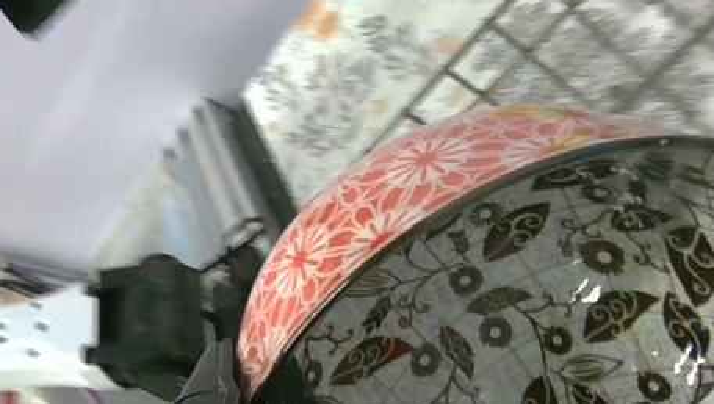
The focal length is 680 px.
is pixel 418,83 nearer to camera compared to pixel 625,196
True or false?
false
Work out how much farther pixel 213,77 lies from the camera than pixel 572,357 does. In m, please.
0.525m
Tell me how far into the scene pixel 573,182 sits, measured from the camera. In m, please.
0.163m
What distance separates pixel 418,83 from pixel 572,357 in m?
0.340m
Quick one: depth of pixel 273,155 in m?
0.604m
